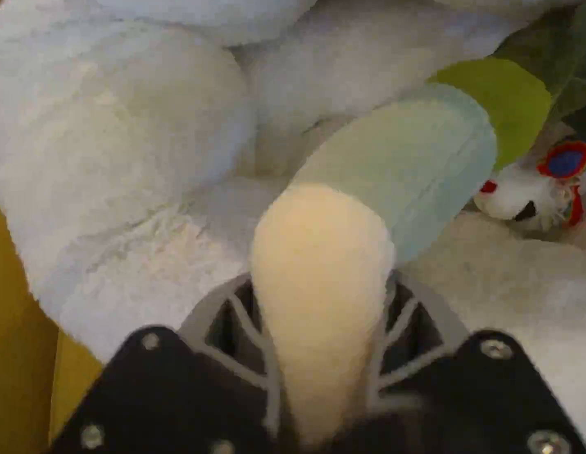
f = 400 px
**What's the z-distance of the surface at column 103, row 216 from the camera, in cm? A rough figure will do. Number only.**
16

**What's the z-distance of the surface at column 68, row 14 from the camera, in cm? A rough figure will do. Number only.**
15

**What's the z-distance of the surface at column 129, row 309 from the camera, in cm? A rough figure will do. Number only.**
16

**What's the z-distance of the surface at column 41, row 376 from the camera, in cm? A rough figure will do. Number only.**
34

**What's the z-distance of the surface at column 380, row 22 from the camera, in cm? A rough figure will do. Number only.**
26

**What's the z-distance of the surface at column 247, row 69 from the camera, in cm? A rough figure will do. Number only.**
27

